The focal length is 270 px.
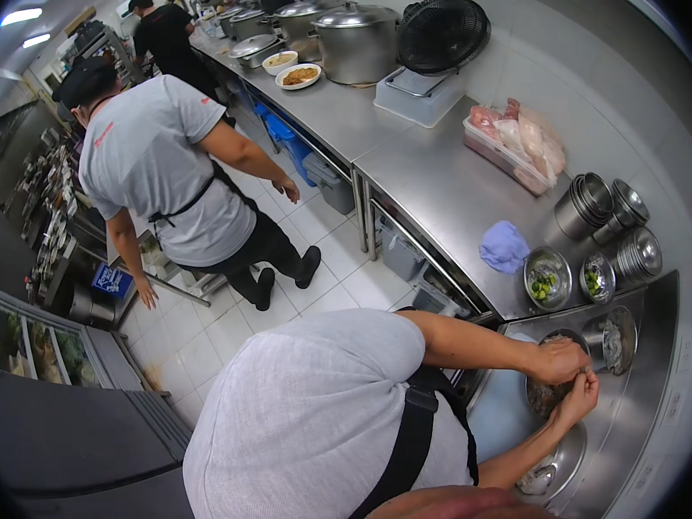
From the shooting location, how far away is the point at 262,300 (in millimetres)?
1568

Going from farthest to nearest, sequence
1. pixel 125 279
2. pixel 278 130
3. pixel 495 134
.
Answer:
pixel 125 279
pixel 278 130
pixel 495 134

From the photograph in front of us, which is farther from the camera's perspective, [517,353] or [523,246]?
[523,246]

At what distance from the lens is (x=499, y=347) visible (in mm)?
345

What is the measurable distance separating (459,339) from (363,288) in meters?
1.22

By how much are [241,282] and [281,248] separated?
0.38m

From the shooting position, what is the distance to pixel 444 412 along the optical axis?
197 millimetres

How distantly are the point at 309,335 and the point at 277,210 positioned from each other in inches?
69.76

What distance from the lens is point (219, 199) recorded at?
2.067 ft

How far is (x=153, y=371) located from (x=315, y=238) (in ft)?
5.32

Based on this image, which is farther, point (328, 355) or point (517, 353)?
point (517, 353)

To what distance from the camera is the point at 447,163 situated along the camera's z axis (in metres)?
0.83

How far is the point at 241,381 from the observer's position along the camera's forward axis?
0.462 feet

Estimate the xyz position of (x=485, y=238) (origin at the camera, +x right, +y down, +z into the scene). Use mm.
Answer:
(375, -56, 640)

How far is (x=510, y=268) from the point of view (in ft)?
2.06

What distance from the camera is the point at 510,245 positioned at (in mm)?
612

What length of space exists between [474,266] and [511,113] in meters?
0.54

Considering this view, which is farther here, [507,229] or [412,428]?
[507,229]

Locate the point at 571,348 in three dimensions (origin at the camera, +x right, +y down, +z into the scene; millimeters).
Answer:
(390, 154, 315)

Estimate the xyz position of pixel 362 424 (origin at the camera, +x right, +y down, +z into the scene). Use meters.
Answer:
(0.012, 0.106, 0.148)

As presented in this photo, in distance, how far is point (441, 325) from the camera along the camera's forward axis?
35.0 cm

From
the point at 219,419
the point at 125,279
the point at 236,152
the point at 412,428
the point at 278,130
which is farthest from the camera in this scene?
the point at 125,279

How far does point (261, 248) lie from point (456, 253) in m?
0.72
